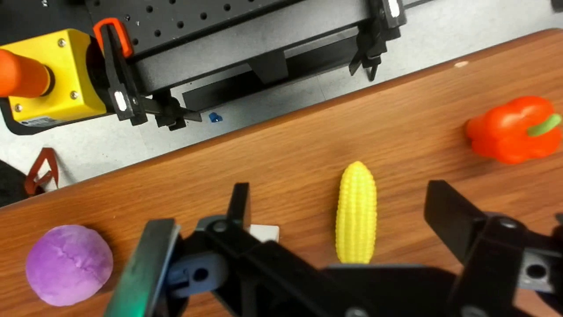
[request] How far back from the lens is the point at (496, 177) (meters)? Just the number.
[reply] 0.283
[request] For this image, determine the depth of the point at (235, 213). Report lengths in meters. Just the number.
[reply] 0.127
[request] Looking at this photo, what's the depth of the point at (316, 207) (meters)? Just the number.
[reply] 0.296
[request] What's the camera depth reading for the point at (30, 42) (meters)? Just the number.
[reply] 0.290
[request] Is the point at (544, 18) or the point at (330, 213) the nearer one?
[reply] point at (330, 213)
